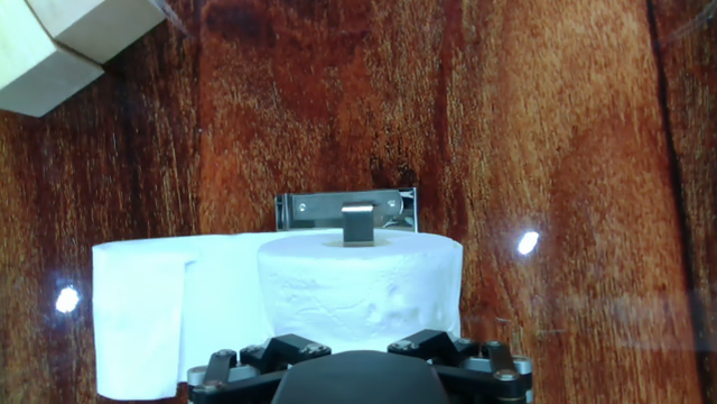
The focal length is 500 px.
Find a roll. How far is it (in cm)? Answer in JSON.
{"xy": [354, 296], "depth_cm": 21.7}
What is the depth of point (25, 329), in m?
0.376
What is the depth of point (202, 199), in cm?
37.4
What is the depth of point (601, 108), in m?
0.370
